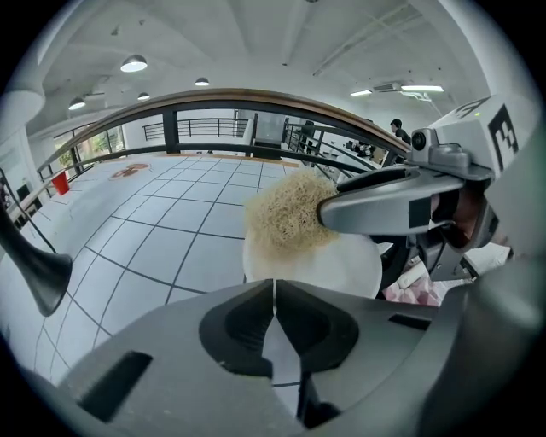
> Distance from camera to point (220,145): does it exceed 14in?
Yes
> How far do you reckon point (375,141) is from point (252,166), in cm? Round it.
63cm or so.
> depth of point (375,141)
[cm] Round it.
Around 48cm.
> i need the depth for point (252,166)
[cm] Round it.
Point (252,166) sits about 36cm away.
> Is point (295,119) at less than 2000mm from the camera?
No
